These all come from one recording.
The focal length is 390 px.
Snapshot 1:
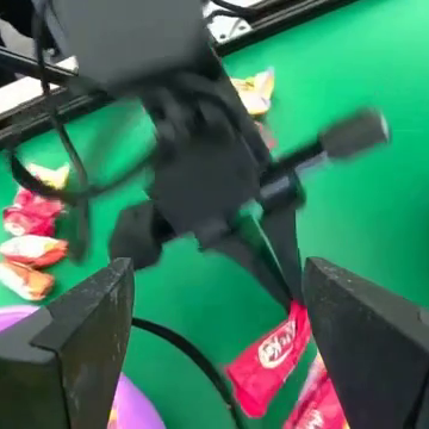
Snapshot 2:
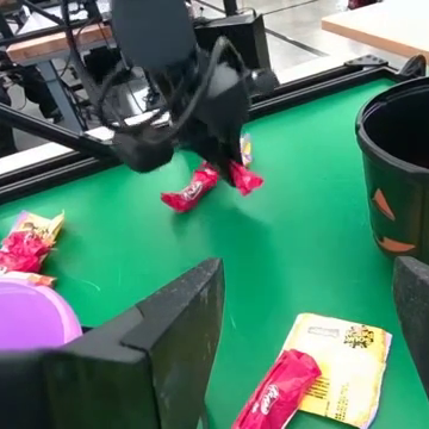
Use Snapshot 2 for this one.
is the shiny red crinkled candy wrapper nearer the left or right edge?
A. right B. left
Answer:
A.
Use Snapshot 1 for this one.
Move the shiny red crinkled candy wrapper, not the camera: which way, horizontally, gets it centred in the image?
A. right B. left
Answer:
A.
